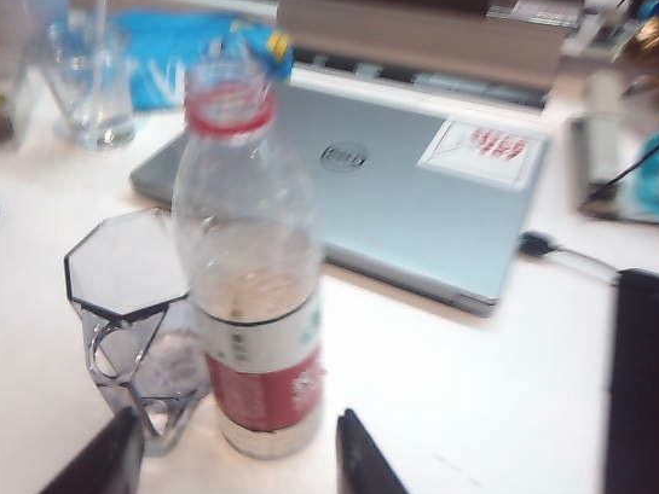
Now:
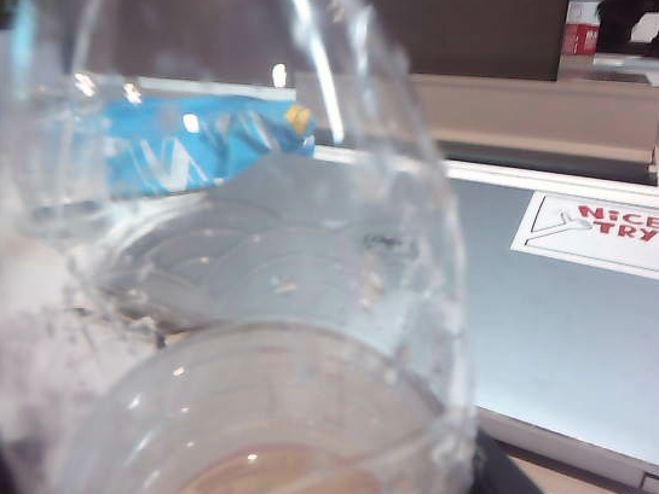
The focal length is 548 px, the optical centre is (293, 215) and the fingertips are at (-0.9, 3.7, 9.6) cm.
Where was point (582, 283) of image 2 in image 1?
[454, 190]
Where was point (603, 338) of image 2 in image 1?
[454, 225]
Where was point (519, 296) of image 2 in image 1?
[411, 198]
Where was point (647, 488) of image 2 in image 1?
[462, 302]
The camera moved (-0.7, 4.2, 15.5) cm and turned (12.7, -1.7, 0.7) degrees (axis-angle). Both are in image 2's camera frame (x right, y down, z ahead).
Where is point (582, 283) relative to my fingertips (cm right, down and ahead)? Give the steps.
Same point in image 1: (454, 190)
Lens distortion: small
With the camera's turn undone = (454, 190) rotated by (-12.7, 1.7, -0.7) degrees = (475, 311)
Parallax in x = 475 - 582 = -107 px
Pixels from centre = 475 - 293 = 182 px
Depth = (focal length * move right - pixels from centre * move ahead) / parallax = (548 * (-0.7) - 182 * 15.5) / (-107) = (-383.6 - 2821) / (-107) = -3204.6 / (-107) = 29.9 cm
Right of the camera ≈ 15.6 cm
Down from the camera ≈ 3.7 cm
Offset = (right, down, depth) - fingertips = (15.6, 3.7, 29.9) - (-0.9, 3.7, 9.6) = (16.5, 0.0, 20.3) cm
Between the fingers? no
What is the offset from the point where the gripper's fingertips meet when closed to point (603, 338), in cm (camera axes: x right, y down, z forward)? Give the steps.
Same point in image 1: (454, 225)
Lens distortion: small
With the camera's turn undone = (454, 225) rotated by (-12.7, 1.7, -0.7) degrees = (478, 348)
Parallax in x = 478 - 603 = -125 px
Pixels from centre = 478 - 293 = 185 px
Depth = (focal length * move right - pixels from centre * move ahead) / parallax = (548 * (-0.7) - 185 * 15.5) / (-125) = (-383.6 - 2867.5) / (-125) = -3251.1 / (-125) = 26.0 cm
Right of the camera = (x - centre x) * depth / focal length = (603 - 293) * 26.0 / 548 = 14.7 cm
Down from the camera = (y - centre y) * depth / focal length = (338 - 215) * 26.0 / 548 = 5.8 cm
Offset = (right, down, depth) - fingertips = (14.7, 5.8, 26.0) - (-0.9, 3.7, 9.6) = (15.6, 2.1, 16.4) cm
Between the fingers? no
